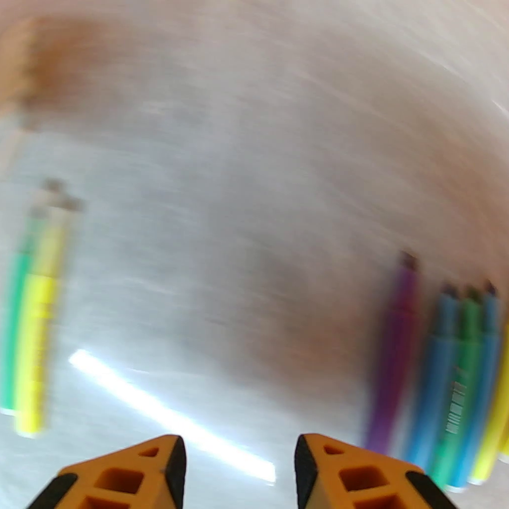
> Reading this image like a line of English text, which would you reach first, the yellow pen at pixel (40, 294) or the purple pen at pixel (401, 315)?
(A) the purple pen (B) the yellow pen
(B)
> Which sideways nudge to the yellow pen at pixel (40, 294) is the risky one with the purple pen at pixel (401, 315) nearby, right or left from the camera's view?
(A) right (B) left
(A)
